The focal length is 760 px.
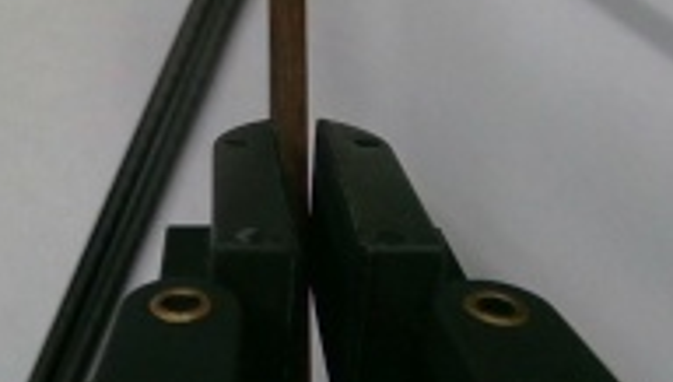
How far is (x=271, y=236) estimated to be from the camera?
0.076 m

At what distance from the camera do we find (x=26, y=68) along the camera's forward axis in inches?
6.52

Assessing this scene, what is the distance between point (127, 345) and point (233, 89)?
11.0 cm

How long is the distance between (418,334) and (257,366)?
0.016 m

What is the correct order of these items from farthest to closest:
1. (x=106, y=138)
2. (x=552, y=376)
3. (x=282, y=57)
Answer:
1. (x=106, y=138)
2. (x=282, y=57)
3. (x=552, y=376)

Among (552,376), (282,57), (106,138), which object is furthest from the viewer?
(106,138)

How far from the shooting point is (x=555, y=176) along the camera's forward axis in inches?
6.37

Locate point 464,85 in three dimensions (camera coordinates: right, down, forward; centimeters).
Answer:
(2.7, -2.3, 16.9)

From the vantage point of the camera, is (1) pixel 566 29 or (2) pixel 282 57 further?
(1) pixel 566 29

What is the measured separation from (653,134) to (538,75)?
0.026 metres

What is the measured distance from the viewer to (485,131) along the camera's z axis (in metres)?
0.165

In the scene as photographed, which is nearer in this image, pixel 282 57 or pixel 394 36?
pixel 282 57

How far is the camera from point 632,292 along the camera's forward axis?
0.154m

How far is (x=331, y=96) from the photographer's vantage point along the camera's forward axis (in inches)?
6.57

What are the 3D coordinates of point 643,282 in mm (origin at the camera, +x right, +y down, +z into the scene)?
(57, 17, 156)

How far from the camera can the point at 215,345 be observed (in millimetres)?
64

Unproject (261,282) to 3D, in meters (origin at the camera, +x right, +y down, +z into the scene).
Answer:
(-0.008, 0.009, 0.074)

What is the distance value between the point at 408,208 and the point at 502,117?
0.297 ft

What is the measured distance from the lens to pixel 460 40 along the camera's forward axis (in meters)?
0.174

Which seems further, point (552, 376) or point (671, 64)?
point (671, 64)

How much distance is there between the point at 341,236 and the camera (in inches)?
3.25

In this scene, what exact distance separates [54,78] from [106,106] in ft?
0.049
